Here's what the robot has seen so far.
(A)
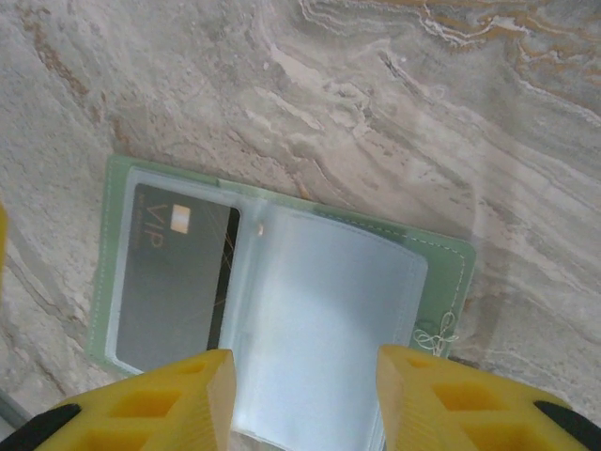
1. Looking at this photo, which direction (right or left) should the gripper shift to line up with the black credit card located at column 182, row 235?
Left
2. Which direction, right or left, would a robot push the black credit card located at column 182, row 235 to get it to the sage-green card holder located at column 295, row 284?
Right
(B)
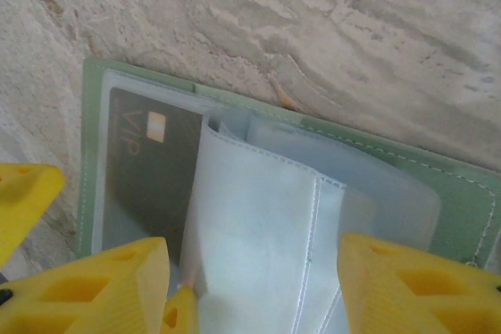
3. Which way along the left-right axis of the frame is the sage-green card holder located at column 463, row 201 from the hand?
Right
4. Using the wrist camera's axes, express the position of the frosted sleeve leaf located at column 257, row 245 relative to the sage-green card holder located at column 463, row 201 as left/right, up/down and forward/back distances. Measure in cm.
5.5 centimeters to the left; 1.7 centimeters down; 1.6 centimeters forward
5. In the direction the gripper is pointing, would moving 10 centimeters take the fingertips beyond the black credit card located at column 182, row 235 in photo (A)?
Yes
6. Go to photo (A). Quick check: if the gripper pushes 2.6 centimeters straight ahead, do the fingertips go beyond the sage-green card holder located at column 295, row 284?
No
